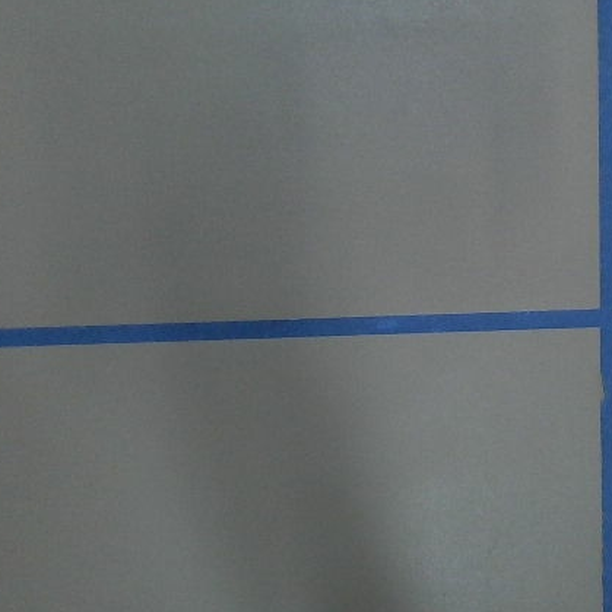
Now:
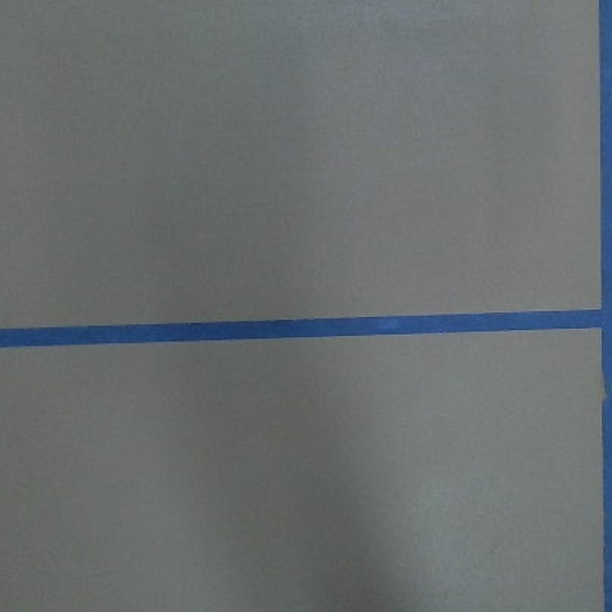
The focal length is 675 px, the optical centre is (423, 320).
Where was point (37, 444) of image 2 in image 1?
[33, 445]
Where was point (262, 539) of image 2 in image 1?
[259, 540]
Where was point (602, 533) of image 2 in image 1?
[600, 533]
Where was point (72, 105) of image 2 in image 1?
[68, 104]
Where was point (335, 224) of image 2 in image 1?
[332, 223]
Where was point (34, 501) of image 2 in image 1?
[30, 502]
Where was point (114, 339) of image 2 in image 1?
[111, 339]
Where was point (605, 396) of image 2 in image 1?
[603, 396]
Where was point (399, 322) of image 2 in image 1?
[397, 321]
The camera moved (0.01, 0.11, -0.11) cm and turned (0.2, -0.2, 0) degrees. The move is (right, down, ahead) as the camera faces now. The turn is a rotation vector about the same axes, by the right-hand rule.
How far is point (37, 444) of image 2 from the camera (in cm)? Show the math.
Same point in image 1: (33, 445)
Lens distortion: small
Corrected for the turn = (33, 445) rotated by (-0.2, 0.2, 0) degrees = (36, 447)
Parallax in y = 447 - 444 = 3 px, too small to triangulate
Estimated depth: about 36.6 cm
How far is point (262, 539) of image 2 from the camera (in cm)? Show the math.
Same point in image 1: (259, 540)
Lens distortion: small
Corrected for the turn = (259, 540) rotated by (-0.2, 0.2, 0) degrees = (261, 542)
Parallax in y = 542 - 539 = 3 px, too small to triangulate
Estimated depth: about 37.3 cm
